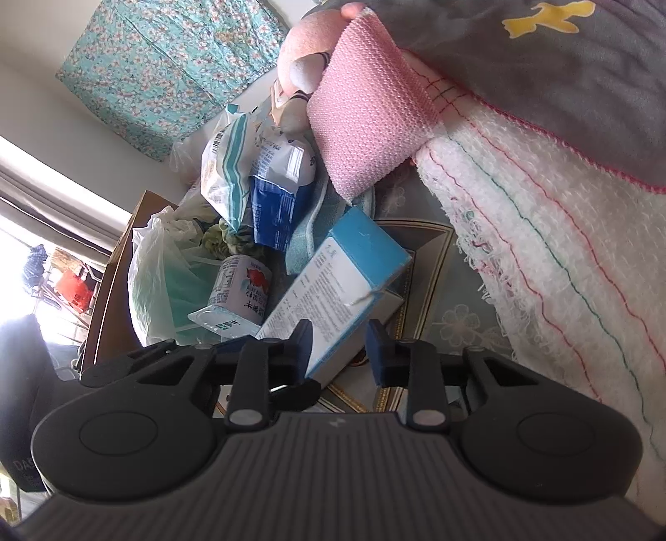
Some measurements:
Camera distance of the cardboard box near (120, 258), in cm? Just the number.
39
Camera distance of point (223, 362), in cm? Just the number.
9
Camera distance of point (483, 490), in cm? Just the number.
4
